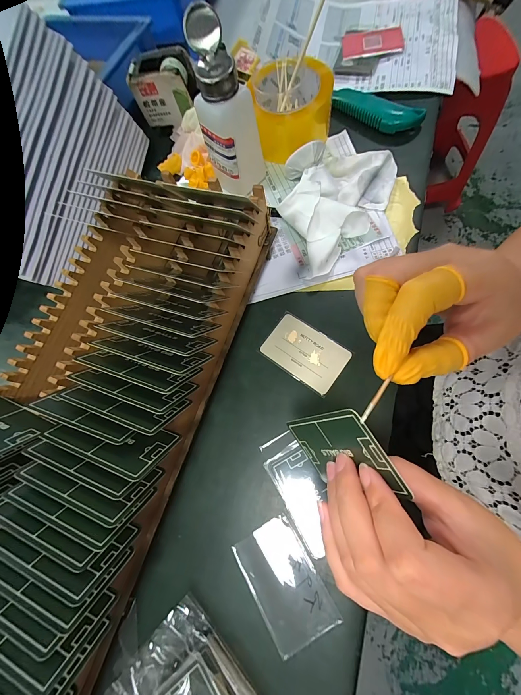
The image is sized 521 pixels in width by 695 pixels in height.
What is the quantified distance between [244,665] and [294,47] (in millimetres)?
726

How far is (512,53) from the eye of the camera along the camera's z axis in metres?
0.701

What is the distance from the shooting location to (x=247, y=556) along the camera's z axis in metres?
0.242

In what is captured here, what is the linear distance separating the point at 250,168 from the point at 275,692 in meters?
0.504

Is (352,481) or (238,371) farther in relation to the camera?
(238,371)

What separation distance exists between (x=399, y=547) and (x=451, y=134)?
1.478 m

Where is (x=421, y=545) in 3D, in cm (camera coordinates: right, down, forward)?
(6.8, 8.4, 11.4)

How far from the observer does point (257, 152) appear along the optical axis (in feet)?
1.079

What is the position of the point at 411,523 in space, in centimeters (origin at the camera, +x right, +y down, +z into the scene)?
(6.8, 8.0, 12.2)

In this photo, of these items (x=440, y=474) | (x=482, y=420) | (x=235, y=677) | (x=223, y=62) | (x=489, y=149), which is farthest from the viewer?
(x=489, y=149)

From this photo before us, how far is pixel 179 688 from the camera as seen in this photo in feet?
0.655

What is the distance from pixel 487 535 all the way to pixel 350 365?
0.528ft

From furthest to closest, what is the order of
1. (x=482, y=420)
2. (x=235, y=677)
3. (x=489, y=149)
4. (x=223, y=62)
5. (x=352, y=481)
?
(x=489, y=149) > (x=482, y=420) > (x=223, y=62) > (x=235, y=677) > (x=352, y=481)

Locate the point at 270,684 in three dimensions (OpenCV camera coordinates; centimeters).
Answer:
(0.8, 26.5, 21.3)

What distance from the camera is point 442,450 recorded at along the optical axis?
332 mm

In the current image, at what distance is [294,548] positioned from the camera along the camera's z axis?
0.238 meters

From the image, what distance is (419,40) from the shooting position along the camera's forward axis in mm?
383

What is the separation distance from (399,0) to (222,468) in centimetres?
68.5

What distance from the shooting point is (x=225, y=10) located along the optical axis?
0.488 m

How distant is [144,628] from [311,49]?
0.756m

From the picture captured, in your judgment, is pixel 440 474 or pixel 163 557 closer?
pixel 163 557

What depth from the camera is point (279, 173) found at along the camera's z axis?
362 mm

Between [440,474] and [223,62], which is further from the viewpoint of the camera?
[440,474]
